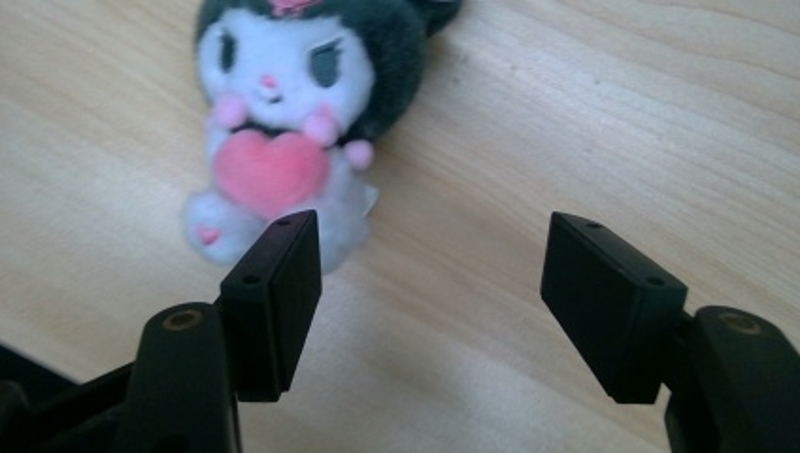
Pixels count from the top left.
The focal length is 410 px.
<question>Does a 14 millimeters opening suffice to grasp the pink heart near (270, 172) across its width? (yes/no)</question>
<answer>No.</answer>
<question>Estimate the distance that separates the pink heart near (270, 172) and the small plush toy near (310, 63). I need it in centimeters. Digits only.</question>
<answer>3.2</answer>
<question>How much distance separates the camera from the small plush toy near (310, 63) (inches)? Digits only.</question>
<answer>4.4</answer>
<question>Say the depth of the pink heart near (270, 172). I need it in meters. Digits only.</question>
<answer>0.111</answer>
